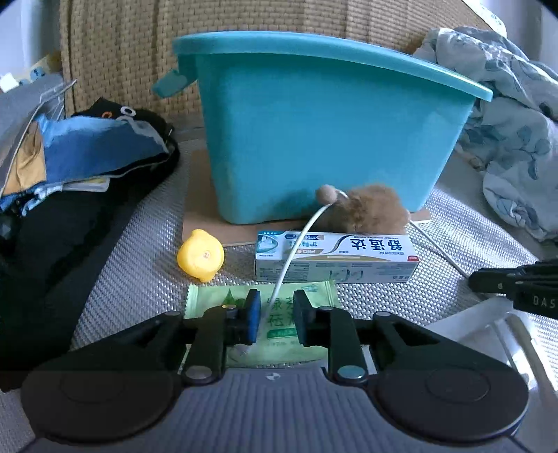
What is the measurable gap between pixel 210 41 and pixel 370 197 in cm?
14.8

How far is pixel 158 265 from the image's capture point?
18.6 centimetres

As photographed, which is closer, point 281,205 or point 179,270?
point 179,270

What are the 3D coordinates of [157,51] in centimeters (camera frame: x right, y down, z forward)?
(-19.3, -29.5, 31.3)

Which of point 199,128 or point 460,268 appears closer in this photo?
point 460,268

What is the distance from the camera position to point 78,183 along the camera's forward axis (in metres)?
0.20

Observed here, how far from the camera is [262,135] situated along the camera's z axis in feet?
0.52

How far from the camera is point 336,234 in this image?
0.18 metres

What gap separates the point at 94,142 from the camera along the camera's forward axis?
22.5cm

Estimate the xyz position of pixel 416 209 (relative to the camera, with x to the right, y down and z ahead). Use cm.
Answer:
(14.8, -2.5, 24.5)

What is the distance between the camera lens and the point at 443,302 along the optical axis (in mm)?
169

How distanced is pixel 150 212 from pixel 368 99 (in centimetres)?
21.1

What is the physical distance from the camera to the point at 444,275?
0.19 meters

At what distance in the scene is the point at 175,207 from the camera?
0.24m

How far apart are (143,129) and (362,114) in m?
0.25

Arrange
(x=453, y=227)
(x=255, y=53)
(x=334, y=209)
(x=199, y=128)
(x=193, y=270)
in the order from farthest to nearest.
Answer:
(x=199, y=128)
(x=453, y=227)
(x=334, y=209)
(x=193, y=270)
(x=255, y=53)

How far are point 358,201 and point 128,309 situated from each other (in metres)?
0.18

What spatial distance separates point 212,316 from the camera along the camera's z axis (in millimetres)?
91

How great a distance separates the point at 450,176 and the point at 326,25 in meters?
0.34

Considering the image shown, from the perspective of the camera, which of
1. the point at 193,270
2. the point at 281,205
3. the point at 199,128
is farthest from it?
the point at 199,128

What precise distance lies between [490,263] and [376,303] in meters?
0.15

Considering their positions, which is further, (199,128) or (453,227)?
(199,128)

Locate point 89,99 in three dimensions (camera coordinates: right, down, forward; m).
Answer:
(-0.325, -0.235, 0.323)
